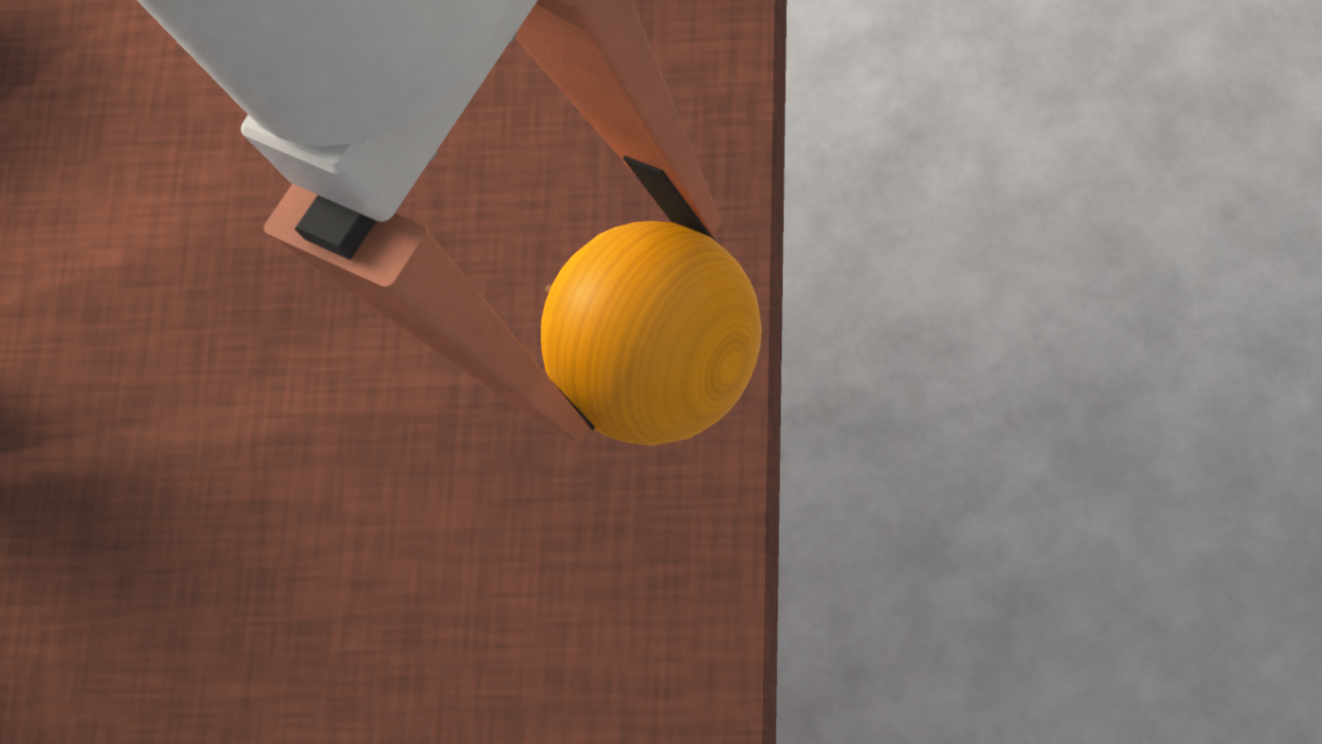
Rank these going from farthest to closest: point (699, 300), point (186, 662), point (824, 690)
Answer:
point (824, 690) → point (186, 662) → point (699, 300)

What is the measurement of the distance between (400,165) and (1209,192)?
1.398m

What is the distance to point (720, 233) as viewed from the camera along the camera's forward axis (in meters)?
1.004

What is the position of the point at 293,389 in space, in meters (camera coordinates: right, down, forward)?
(-0.152, 0.007, 1.008)

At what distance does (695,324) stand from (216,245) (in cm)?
45.1

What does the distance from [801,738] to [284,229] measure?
1.227 metres

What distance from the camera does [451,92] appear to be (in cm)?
55.0

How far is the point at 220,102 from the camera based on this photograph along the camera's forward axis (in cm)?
106.7

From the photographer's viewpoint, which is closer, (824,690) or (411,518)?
(411,518)

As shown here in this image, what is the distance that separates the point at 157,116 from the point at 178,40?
57.2 cm

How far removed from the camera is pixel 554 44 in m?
0.599

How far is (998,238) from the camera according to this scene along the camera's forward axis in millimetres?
1870

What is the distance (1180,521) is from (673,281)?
1.192 m

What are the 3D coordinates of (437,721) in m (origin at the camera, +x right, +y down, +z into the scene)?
(-0.086, 0.135, 0.943)

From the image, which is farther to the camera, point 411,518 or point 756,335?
point 411,518

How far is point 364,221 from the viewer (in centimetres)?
55.7

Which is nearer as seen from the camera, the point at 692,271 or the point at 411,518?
the point at 692,271

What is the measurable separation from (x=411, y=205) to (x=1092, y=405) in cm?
88.9

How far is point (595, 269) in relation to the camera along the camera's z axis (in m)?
0.643

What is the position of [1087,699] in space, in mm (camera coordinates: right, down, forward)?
(302, 231, 1724)

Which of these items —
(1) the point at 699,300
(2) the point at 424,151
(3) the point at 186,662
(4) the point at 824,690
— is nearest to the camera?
(2) the point at 424,151

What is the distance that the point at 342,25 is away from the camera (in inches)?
19.57

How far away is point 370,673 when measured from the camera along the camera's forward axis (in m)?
0.955
